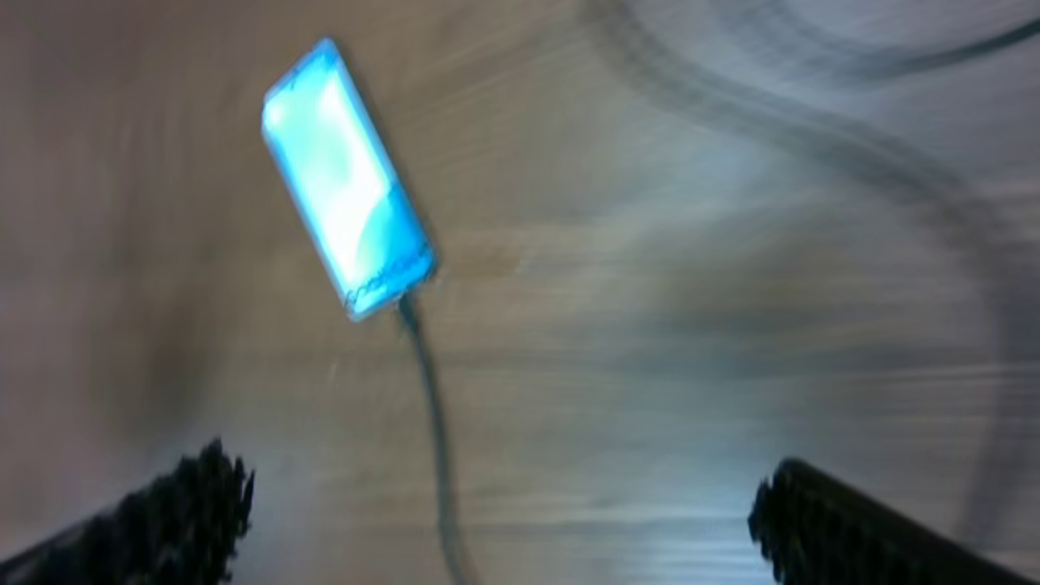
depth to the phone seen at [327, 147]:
34 centimetres
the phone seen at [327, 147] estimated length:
16 centimetres
